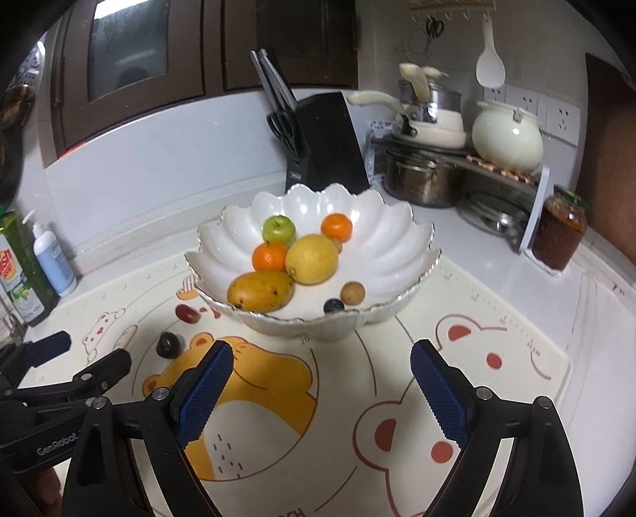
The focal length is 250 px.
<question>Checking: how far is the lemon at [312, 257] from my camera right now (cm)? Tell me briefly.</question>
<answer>The distance between the lens and the lemon at [312, 257] is 25.5 cm.</answer>
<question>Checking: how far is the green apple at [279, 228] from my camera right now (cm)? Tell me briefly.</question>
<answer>The distance between the lens and the green apple at [279, 228] is 32.4 cm.</answer>
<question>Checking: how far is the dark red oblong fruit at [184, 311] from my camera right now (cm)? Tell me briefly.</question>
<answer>The distance between the lens and the dark red oblong fruit at [184, 311] is 24.7 cm.</answer>
